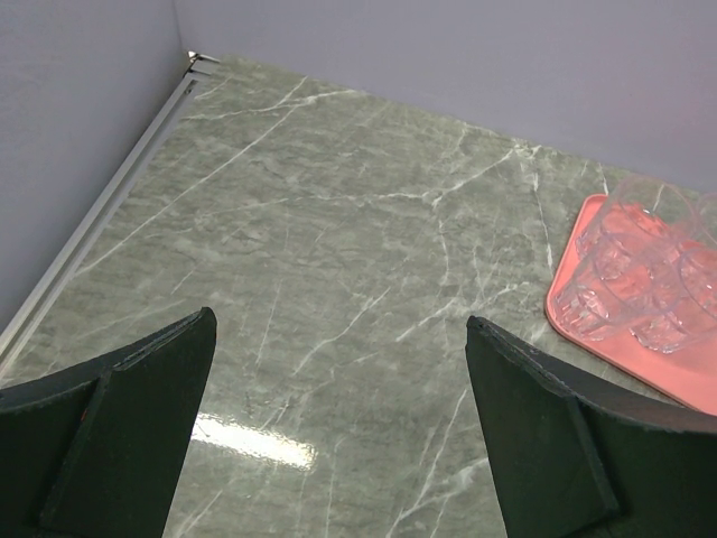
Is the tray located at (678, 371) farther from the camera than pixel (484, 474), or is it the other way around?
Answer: The tray located at (678, 371).
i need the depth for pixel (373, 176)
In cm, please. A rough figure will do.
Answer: 52 cm.
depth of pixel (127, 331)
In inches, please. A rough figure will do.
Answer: 15 in.
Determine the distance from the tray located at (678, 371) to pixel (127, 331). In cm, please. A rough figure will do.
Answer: 54 cm.
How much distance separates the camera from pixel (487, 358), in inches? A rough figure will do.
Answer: 5 in.
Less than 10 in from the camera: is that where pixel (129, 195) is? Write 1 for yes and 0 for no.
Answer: 0
